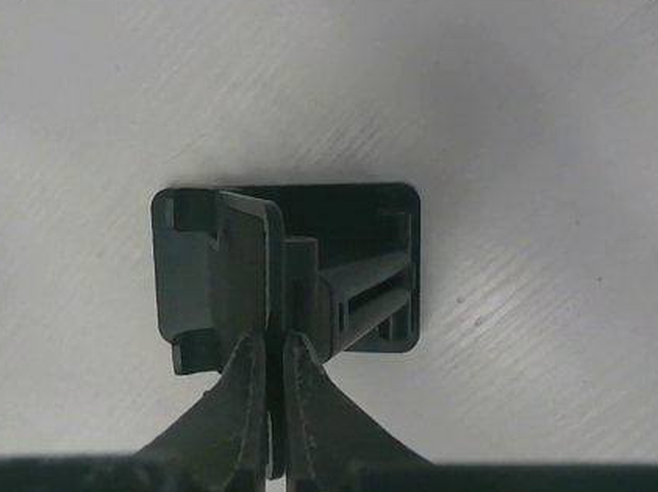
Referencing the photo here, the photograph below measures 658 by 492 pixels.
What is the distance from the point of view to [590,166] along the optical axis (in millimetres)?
240

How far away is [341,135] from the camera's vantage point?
25.1 centimetres

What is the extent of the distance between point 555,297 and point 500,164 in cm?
5.7

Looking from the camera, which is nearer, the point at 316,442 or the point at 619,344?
the point at 316,442

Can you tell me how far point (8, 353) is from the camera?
0.942ft

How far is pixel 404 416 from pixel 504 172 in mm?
110

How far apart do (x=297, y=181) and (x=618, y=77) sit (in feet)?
0.414

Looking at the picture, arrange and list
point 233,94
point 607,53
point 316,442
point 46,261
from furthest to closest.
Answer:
point 46,261
point 233,94
point 607,53
point 316,442

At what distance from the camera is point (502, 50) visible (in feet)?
0.783

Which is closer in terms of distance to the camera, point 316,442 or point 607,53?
point 316,442

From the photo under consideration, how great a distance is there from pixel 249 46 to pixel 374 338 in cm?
13.0

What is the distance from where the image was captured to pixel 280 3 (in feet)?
0.809

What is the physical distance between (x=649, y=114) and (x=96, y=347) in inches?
9.91

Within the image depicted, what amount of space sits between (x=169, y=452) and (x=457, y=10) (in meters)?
0.211

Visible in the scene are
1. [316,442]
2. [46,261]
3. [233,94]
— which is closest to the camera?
[316,442]

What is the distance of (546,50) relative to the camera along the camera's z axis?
237 millimetres

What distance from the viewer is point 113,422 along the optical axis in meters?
0.285

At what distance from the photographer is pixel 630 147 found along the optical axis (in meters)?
0.238

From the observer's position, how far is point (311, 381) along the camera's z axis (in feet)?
0.349

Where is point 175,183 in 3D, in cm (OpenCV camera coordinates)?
(-6.7, -2.7, 26.3)

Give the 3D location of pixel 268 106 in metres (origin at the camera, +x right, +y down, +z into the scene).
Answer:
(-0.026, -0.057, 0.253)

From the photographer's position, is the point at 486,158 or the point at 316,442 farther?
the point at 486,158

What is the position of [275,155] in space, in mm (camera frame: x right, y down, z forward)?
(-23, -38, 256)
